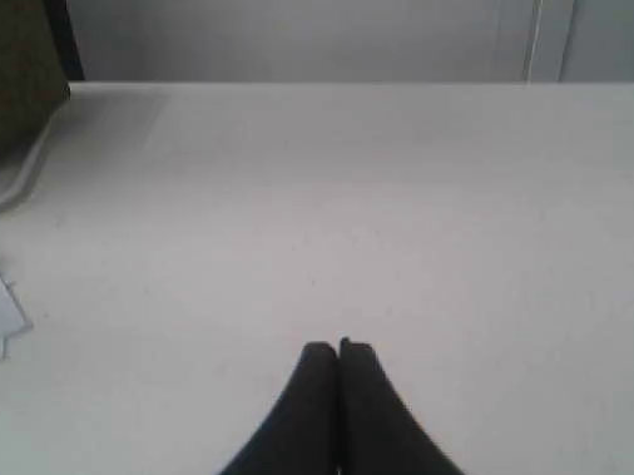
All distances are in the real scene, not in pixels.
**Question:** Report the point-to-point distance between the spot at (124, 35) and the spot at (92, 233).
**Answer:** 31.9 in

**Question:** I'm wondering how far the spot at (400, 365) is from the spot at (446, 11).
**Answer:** 31.6 in

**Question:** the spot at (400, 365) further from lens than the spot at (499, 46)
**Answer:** no

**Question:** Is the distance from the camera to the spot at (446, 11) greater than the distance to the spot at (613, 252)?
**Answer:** yes

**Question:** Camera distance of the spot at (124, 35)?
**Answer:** 46.0 in

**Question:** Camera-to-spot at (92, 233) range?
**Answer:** 18.9 in

